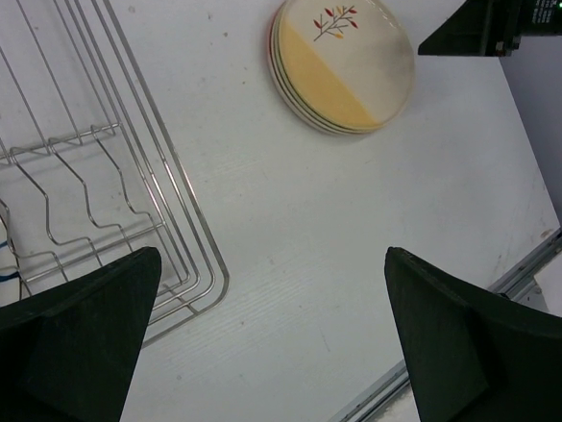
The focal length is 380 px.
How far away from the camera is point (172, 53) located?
1.400ft

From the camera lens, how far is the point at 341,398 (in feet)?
1.534

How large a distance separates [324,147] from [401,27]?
212 mm

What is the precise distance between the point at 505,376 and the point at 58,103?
42.3 centimetres

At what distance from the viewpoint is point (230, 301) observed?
0.422 meters

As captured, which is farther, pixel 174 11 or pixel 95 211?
pixel 174 11

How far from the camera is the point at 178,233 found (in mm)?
406

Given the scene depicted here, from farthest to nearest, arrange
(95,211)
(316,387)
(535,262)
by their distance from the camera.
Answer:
(535,262), (316,387), (95,211)

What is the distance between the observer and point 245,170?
0.449m

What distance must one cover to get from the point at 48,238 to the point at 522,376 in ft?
1.278

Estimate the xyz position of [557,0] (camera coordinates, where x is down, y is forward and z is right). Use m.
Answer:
(-0.216, 0.380, 0.285)

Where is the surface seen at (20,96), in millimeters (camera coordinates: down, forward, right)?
(-109, 357, -248)

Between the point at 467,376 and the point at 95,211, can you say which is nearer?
the point at 467,376

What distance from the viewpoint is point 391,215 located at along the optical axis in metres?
0.538

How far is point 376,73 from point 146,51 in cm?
29.1

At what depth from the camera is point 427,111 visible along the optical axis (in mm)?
595

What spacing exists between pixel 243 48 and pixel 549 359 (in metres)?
0.476

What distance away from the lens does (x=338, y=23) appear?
0.488 meters

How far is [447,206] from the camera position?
23.22 inches

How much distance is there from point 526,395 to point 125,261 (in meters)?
0.114

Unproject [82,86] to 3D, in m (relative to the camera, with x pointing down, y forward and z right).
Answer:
(-0.126, 0.382, -0.202)

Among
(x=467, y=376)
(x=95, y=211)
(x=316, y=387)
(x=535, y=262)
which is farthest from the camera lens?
(x=535, y=262)
